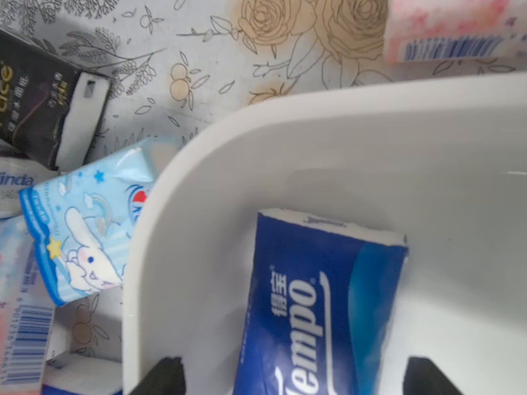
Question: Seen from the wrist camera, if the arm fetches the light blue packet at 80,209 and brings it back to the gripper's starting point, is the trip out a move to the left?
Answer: Yes.

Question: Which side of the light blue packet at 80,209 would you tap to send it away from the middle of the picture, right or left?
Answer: Right.

